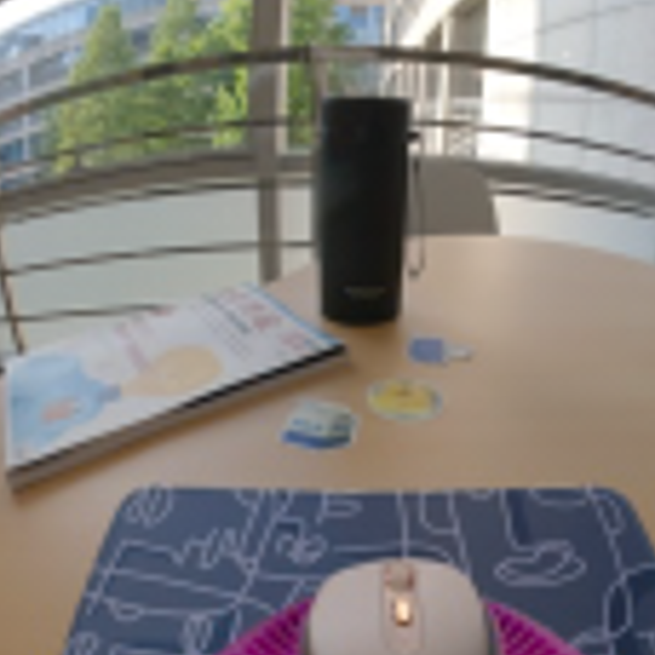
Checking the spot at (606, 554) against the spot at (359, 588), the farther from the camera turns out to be the spot at (606, 554).
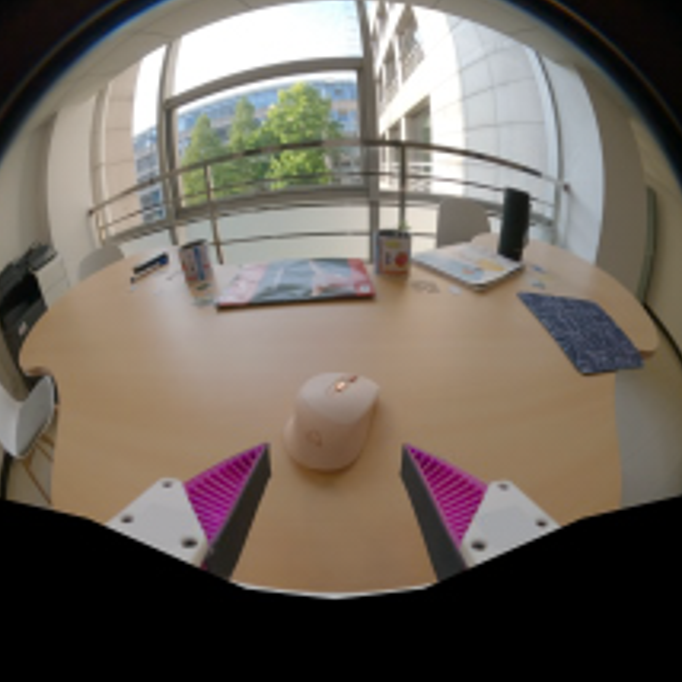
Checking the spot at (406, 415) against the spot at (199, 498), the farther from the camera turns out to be the spot at (406, 415).
